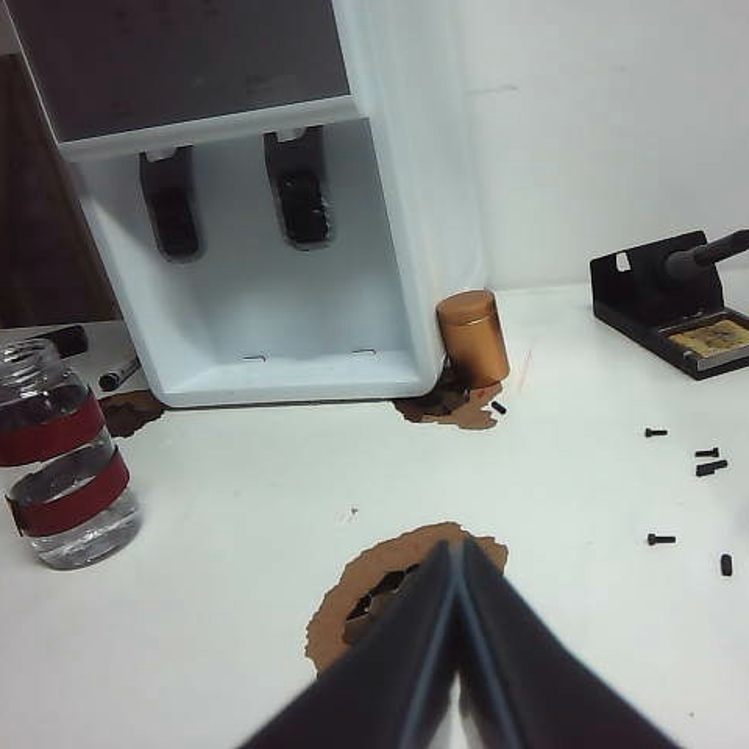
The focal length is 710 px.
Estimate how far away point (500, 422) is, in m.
0.51
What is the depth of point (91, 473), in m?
0.42
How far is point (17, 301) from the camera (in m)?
2.19
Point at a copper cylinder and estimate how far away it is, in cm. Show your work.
Position in the image: (470, 339)
Edges: (462, 292), (483, 388)
Span in the image = √((483 − 462)² + (388 − 292)²) = 98 px
Actual span ≈ 7.8 cm
Depth = focal length × actual span / span in the image = 710 × 7.8 / 98 = 56.5 cm
